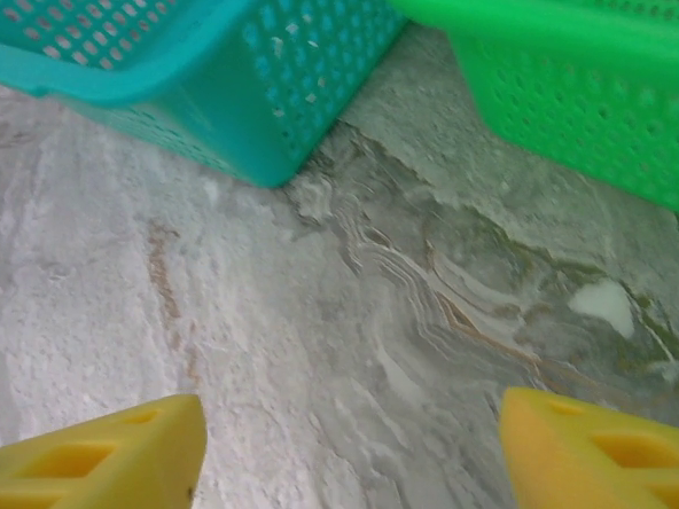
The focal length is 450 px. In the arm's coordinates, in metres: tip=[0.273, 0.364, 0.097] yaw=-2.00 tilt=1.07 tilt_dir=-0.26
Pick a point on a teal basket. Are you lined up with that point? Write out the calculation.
Teal basket: at (228, 68)
Going straight down, the gripper lands at: (419, 466)
Offset right in the image ~ -0.036 m
Offset up in the image ~ 0.113 m
Image right, in the arm's axes = (cos(yaw), sin(yaw)) = (cos(-2.00), sin(-2.00)) = (-0.416, -0.909)
Image up, in the arm's axes = (-sin(yaw), cos(yaw)) = (0.909, -0.416)
Move = offset right * image right + offset up * image up = -0.036 * (-0.416, -0.909) + 0.113 * (0.909, -0.416) = (0.118, -0.014) m
Goal = tip + move = (0.273, 0.364) + (0.118, -0.014) = (0.391, 0.350) m
Length of the move = sqrt(0.118**2 + (-0.014)**2) = 0.119 m
Lined up (within 0.02 m)? 0.119 >= 0.02, so no
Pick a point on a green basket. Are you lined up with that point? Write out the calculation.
Green basket: at (586, 64)
Going straight down, the gripper lands at: (419, 466)
Offset right in the image ~ 0.064 m
Offset up in the image ~ 0.067 m
Image right, in the arm's axes = (cos(yaw), sin(yaw)) = (cos(-2.00), sin(-2.00)) = (-0.416, -0.909)
Image up, in the arm's axes = (-sin(yaw), cos(yaw)) = (0.909, -0.416)
Move = offset right * image right + offset up * image up = 0.064 * (-0.416, -0.909) + 0.067 * (0.909, -0.416) = (0.034, -0.086) m
Goal = tip + move = (0.273, 0.364) + (0.034, -0.086) = (0.307, 0.278) m
Length of the move = sqrt(0.034**2 + (-0.086)**2) = 0.092 m
Lined up (within 0.02 m)? 0.092 >= 0.02, so no
